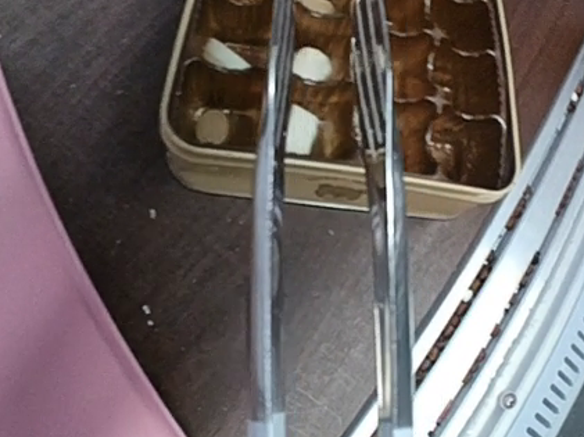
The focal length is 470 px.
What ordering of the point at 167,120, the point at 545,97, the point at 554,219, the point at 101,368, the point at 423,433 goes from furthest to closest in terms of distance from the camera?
the point at 545,97
the point at 554,219
the point at 423,433
the point at 101,368
the point at 167,120

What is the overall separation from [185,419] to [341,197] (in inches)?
5.63

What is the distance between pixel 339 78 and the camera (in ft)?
0.811

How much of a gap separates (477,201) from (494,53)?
92 mm

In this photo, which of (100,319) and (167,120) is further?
(100,319)

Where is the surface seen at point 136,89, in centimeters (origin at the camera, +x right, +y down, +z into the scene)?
(-9.1, -7.5, 25.6)

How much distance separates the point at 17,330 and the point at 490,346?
0.892 feet

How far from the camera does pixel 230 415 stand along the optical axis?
0.227 metres

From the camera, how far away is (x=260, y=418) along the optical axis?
0.247ft

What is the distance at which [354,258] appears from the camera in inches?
10.13

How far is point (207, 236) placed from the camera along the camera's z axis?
246mm

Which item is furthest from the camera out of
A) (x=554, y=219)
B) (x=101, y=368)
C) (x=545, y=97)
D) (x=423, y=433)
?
(x=545, y=97)

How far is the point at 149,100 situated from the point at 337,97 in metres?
0.108

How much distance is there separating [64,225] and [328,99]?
6.11 inches

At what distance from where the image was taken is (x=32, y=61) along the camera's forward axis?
0.811 ft

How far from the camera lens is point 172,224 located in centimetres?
24.4

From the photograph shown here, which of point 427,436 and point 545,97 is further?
point 545,97

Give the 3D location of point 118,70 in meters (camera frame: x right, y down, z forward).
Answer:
(-0.104, -0.088, 0.256)

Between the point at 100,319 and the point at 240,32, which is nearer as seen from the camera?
the point at 100,319

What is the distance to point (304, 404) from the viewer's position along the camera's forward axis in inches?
9.26

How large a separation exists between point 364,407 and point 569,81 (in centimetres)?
29.8

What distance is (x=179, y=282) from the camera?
0.780 ft

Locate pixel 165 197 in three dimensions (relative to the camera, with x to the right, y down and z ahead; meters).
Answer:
(-0.068, -0.011, 0.246)
